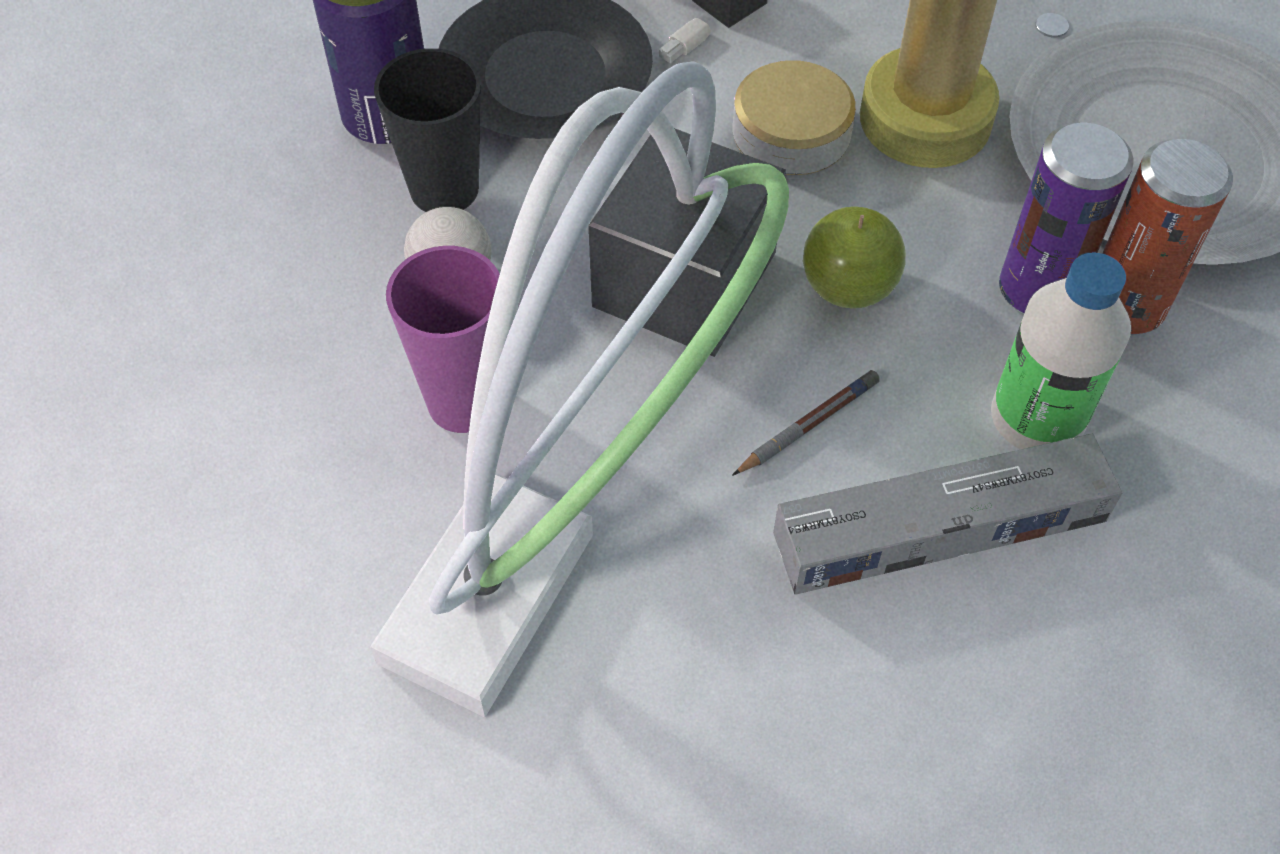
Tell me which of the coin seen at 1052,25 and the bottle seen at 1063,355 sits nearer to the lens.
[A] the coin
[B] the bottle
[B]
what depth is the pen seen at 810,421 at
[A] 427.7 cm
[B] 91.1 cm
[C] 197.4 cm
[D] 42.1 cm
[B]
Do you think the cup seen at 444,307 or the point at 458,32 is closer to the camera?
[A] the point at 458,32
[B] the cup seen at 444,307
[B]
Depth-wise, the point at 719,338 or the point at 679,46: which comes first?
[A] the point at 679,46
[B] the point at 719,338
[B]
